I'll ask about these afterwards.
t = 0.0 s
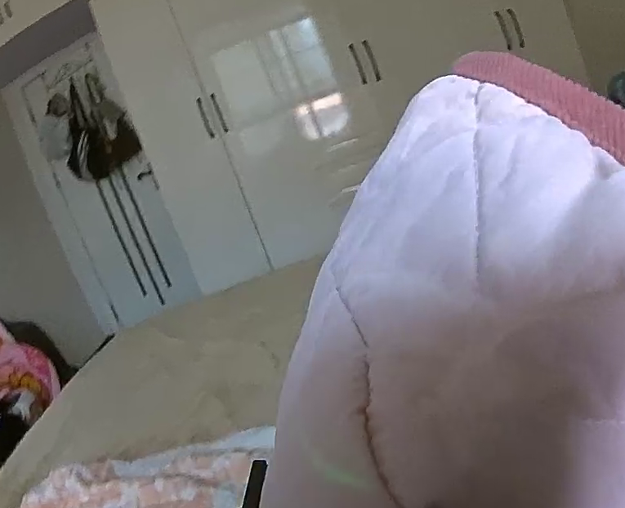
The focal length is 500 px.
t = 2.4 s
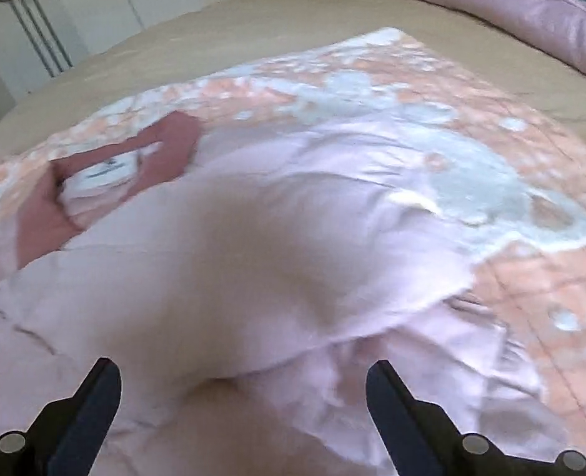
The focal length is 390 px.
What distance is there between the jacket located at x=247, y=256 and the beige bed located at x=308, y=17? 0.80 m
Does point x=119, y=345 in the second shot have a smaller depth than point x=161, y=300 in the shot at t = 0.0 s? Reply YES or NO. YES
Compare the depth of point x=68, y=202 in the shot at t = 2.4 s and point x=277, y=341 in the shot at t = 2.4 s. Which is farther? point x=68, y=202 in the shot at t = 2.4 s
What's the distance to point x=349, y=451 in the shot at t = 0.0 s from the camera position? 0.07 m
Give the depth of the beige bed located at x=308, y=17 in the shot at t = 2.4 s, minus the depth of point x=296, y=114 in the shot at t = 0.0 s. -1.69 m
